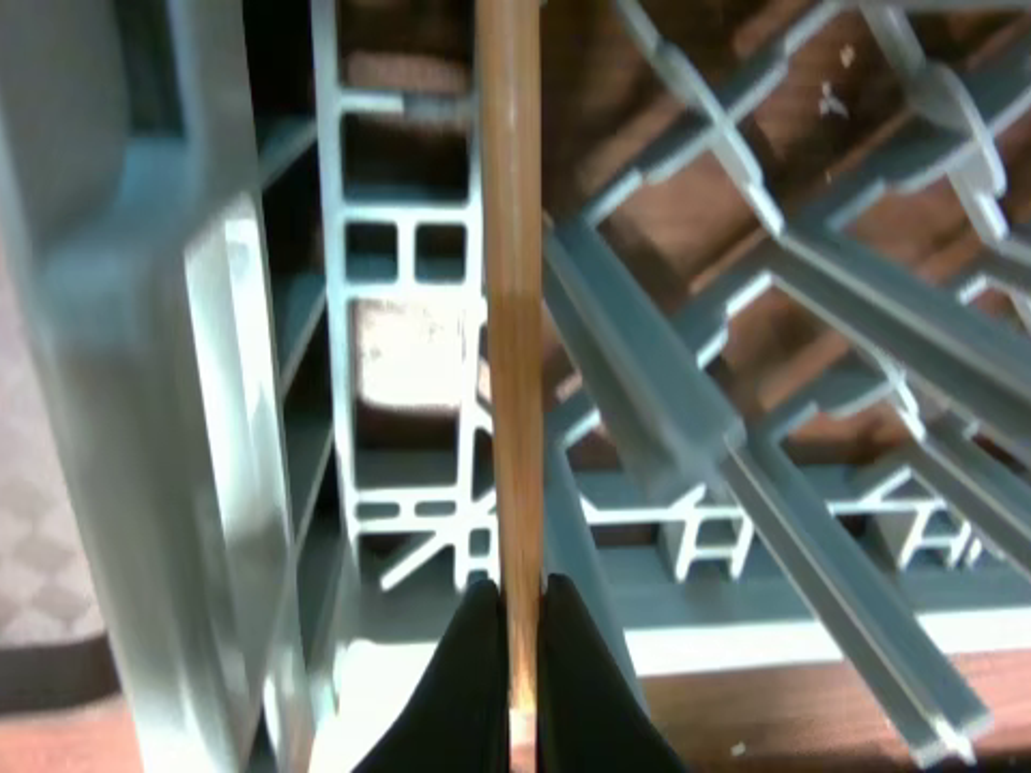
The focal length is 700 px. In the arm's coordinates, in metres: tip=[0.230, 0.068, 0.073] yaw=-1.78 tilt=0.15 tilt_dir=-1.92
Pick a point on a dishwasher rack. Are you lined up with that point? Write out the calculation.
Dishwasher rack: at (686, 409)
Where the gripper would land: (460, 394)
Gap right in the image: about 0.020 m
Gap up in the image: about 0.036 m, ignoring height (the point only appears below the landing spot because of the viewpoint)
Image right, in the arm's axes = (cos(yaw), sin(yaw)) = (cos(-1.78), sin(-1.78)) = (-0.208, -0.978)
Image up, in the arm's axes = (-sin(yaw), cos(yaw)) = (0.978, -0.208)
Move = gap right * image right + gap up * image up = 0.020 * (-0.208, -0.978) + 0.036 * (0.978, -0.208) = (0.031, -0.027) m
New position = tip + move = (0.230, 0.068) + (0.031, -0.027) = (0.261, 0.041) m
Length of the move = sqrt(0.031^2 + (-0.027)^2) = 0.041 m
Lined up (within 0.02 m)? 0.041 >= 0.02, so no
